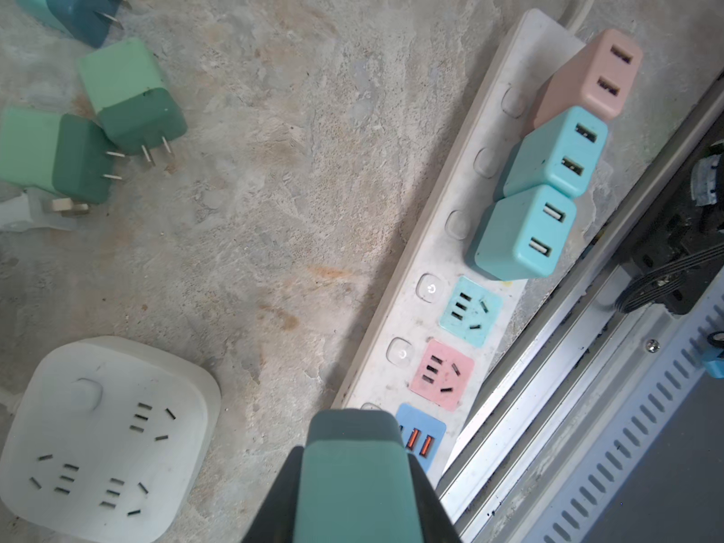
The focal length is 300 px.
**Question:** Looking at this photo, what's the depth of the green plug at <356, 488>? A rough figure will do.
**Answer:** The depth is 7 cm.

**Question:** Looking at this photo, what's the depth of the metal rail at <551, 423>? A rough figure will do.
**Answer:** The depth is 24 cm.

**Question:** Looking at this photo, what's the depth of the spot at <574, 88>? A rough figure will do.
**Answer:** The depth is 17 cm.

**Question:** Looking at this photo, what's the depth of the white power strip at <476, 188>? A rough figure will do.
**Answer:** The depth is 20 cm.

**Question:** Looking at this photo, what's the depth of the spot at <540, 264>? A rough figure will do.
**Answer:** The depth is 16 cm.

